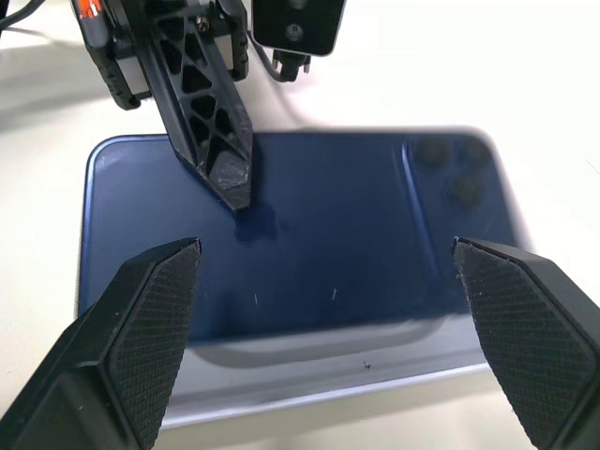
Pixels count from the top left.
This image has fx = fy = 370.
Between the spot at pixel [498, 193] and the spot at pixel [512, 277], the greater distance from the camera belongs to the spot at pixel [498, 193].
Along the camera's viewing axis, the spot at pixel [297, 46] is 165 millimeters out.
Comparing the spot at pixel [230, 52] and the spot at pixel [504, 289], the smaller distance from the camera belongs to the spot at pixel [504, 289].
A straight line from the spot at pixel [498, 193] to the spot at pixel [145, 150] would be 159 millimeters long.
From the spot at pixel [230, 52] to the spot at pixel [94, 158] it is 71 millimeters.
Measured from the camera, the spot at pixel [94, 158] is 136 millimeters away.
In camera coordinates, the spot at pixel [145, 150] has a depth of 131 millimeters.
